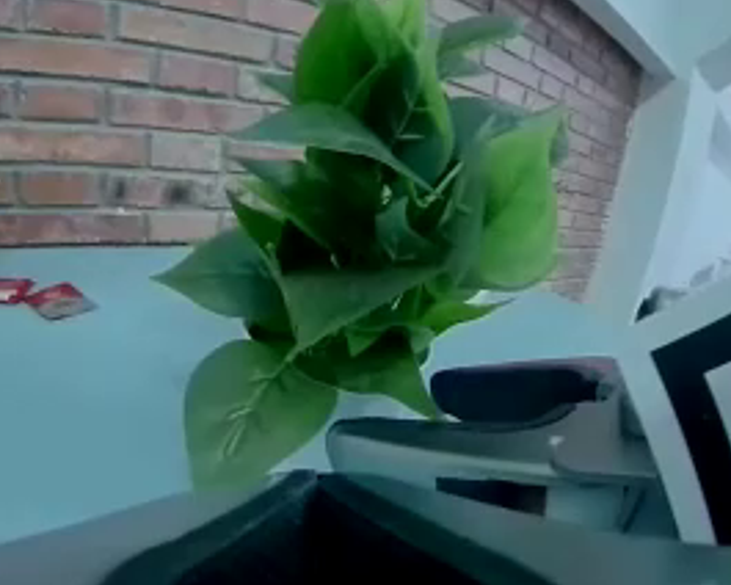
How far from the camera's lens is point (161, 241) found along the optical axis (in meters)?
0.578

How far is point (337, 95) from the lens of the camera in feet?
0.506

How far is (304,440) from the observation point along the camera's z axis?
139 millimetres

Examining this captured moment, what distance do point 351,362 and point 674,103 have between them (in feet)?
5.435

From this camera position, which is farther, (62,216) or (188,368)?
(62,216)

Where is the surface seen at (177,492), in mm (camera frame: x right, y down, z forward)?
(-101, 113, 205)

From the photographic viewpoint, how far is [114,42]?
1.427 ft

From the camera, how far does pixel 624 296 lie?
1.454 meters

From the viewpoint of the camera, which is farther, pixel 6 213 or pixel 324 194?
pixel 6 213

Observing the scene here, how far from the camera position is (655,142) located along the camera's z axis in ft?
4.262

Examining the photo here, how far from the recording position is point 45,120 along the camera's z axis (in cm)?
42.0

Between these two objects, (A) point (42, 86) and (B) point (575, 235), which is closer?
(A) point (42, 86)

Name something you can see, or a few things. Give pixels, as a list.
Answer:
- plant [373,224]

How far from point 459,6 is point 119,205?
2.429ft

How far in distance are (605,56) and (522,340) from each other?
44.38 inches

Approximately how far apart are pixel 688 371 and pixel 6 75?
0.655m

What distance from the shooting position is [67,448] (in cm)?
20.5

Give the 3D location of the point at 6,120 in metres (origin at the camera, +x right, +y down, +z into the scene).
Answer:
(-0.451, -0.221, 0.389)
